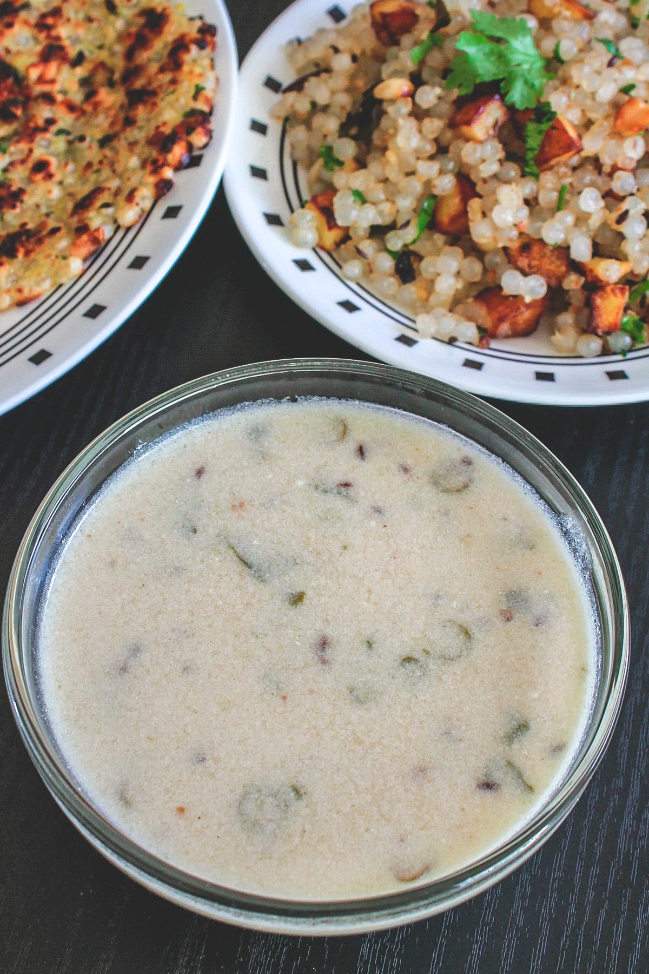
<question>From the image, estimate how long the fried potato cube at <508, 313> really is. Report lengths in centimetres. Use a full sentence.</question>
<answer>Based on the photo, the length of the fried potato cube at <508, 313> is estimated at 1.8cm.</answer>
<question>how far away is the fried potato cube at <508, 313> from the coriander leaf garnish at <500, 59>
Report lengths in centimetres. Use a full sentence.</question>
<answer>The estimated distance from the fried potato cube at <508, 313> to the coriander leaf garnish at <500, 59> is 6.6cm.</answer>
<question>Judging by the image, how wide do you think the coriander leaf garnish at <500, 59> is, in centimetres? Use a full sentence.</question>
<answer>For the coriander leaf garnish at <500, 59>, the width is 2.6cm.</answer>
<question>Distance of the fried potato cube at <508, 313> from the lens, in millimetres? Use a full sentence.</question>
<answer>The fried potato cube at <508, 313> sits 357mm from the camera.</answer>
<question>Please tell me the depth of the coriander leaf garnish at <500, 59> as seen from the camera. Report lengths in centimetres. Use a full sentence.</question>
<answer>Relative to the camera, the coriander leaf garnish at <500, 59> sits at a depth of 35.4cm.</answer>
